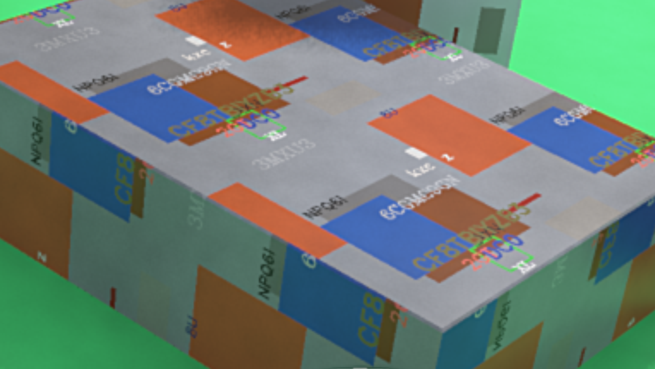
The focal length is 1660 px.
dist the box @ (307, 182) to the point at (472, 316)? Measure in cm.
8.0cm
Estimate the distance between the camera and the box @ (307, 182). Measure in cm.
53.2cm
quick q: the point at (40, 71) under 100cm from the cam?
Yes
Does the point at (309, 107) lie farther from the camera than the point at (472, 316)?
Yes
